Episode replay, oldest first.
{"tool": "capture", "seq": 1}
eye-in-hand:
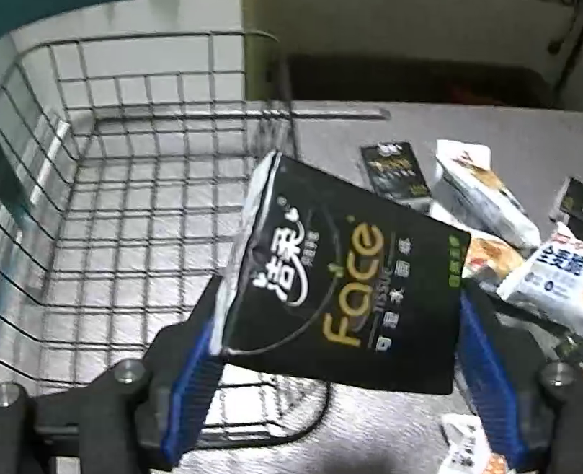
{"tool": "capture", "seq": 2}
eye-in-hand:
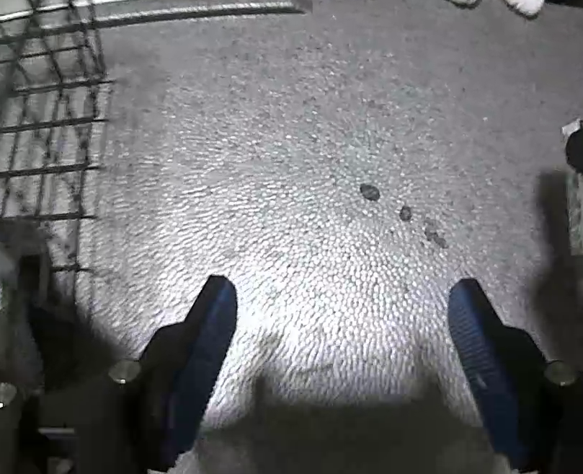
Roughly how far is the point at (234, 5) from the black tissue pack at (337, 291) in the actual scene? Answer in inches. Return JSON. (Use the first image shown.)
{"value_in": 33.3}

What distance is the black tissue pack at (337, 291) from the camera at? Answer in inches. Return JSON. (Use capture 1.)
{"value_in": 4.1}

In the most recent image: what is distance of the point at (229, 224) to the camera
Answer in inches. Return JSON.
{"value_in": 8.4}

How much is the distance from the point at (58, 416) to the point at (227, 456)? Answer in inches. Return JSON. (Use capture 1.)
{"value_in": 8.1}

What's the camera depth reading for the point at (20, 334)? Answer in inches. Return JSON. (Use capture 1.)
{"value_in": 11.4}

